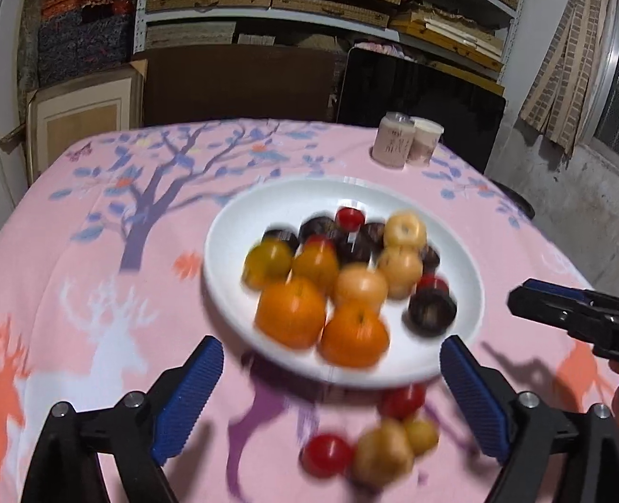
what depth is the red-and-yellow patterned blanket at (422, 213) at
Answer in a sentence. I'd need a view that shows the red-and-yellow patterned blanket, and this one doesn't.
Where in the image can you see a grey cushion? I can't tell, because I don't see any grey cushion.
